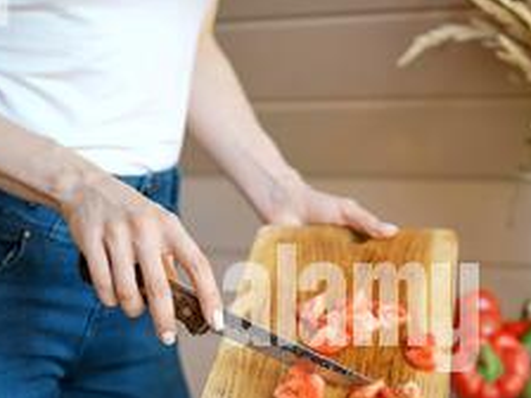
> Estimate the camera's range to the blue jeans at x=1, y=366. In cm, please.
180.2 centimeters
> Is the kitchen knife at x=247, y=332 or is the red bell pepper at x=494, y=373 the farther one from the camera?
The red bell pepper
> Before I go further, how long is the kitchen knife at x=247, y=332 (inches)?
11.2 inches
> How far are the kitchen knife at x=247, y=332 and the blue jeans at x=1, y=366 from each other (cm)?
29.1 centimeters
